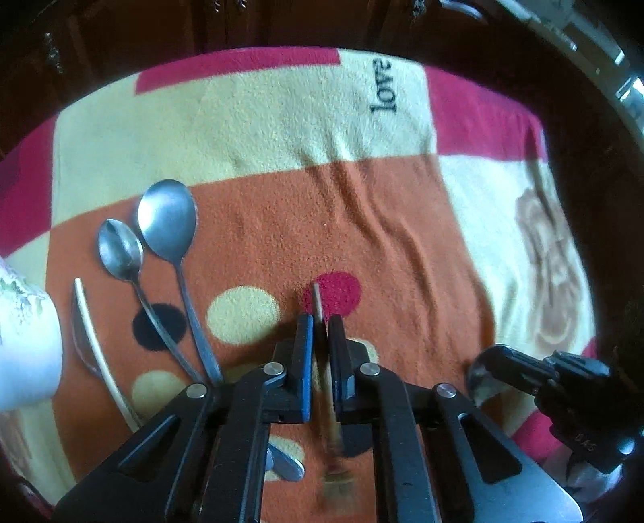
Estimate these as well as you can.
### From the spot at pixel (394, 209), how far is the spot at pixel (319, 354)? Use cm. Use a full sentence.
The distance from the spot at pixel (394, 209) to the spot at pixel (319, 354) is 10.8 cm.

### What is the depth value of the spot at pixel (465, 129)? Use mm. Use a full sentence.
The camera sees the spot at pixel (465, 129) at a depth of 186 mm.

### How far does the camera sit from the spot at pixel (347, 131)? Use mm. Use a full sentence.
Along the camera's viewing axis, the spot at pixel (347, 131) is 165 mm out.

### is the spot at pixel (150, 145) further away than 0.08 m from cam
Yep.

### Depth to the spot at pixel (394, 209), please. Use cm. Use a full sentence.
Measured from the camera, the spot at pixel (394, 209) is 16.5 cm away.

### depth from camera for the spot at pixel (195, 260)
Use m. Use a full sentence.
Seen from the camera, the spot at pixel (195, 260) lies at a depth of 0.133 m.

